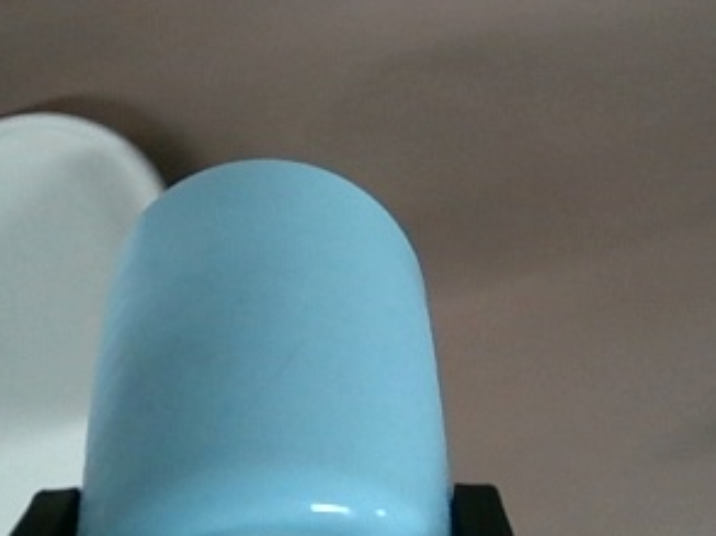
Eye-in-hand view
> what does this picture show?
a smooth, rounded light blue object that looks like a cup sits between two black gripper fingers, with a white rounded object partly in view on the left.
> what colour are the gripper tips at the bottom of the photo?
black
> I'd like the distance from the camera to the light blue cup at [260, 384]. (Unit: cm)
Approximately 14.2 centimetres.
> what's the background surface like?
it's a plain brownish surface with some soft shadows.
